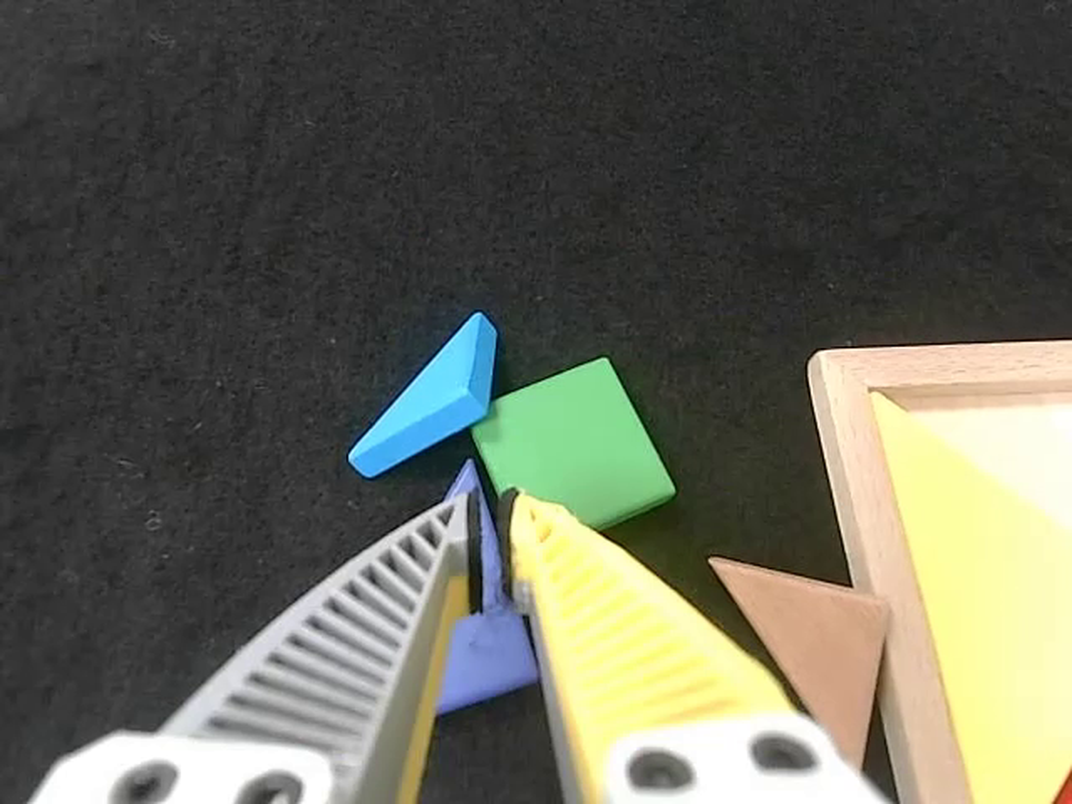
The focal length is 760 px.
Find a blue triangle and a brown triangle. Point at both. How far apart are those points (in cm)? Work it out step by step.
Blue triangle: pixel (448, 397), depth ~ 16.2 cm
Brown triangle: pixel (821, 628), depth ~ 15.6 cm
Difference across the image ~ 9.0 cm
Depth difference = 16.2 - 15.6 = 0.6 cm
Straight-line distance = sqrt(difference across the image**2 + depth difference**2) = sqrt(9.0**2 + 0.6**2) = 9.0 cm
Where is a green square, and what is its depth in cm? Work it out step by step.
Pixel: (563, 439)
Opposite edges: (533, 385), (604, 526)
Size in pixels = sqrt((604 - 533)**2 + (526 - 385)**2) = 158 px
Real size ~ 3.5 cm
Distance = focal length * real size / size in pixels = 760 * 3.5 / 158 = 16.8 cm
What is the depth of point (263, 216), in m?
0.204
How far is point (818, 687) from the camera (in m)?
0.152
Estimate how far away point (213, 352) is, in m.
0.188
